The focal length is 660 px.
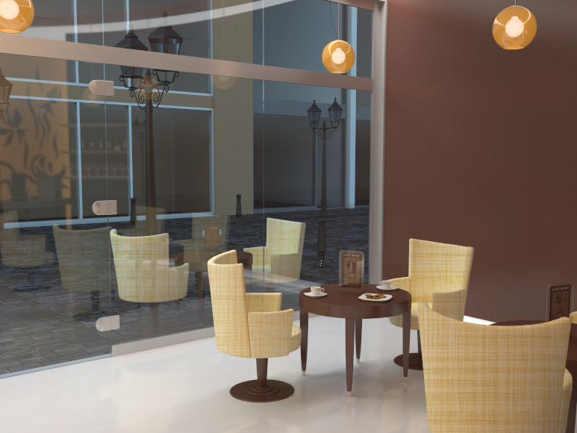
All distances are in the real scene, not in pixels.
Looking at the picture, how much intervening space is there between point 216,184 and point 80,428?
2.74 metres

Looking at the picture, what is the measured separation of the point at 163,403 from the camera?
185 inches

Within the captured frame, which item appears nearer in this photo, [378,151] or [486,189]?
[486,189]

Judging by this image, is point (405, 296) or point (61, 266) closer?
point (405, 296)

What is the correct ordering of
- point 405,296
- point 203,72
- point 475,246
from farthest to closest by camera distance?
point 475,246 > point 203,72 > point 405,296

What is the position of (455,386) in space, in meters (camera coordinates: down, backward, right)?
(0.79, -3.04, 0.78)

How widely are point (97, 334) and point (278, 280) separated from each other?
197 cm

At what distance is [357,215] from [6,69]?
3.95 meters

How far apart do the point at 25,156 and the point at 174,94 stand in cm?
142

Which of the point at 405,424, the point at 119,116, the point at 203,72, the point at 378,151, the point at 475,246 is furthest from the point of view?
the point at 378,151

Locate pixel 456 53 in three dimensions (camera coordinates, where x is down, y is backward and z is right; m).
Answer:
(-1.68, -6.78, 1.73)

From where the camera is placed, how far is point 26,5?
13.7 feet

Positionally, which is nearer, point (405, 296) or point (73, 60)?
point (405, 296)

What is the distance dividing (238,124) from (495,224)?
2717 mm

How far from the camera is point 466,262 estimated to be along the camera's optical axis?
534 centimetres

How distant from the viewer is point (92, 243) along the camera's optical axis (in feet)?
18.5

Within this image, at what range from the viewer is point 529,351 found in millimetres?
2874

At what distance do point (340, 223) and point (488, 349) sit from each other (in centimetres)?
453

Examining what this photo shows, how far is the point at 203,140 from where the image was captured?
6234 millimetres

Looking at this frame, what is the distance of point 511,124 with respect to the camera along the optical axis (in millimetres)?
6292

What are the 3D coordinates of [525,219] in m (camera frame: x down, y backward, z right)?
(0.02, -6.21, 2.25)

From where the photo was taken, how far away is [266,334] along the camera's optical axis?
4.54m

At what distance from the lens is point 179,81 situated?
6.04m
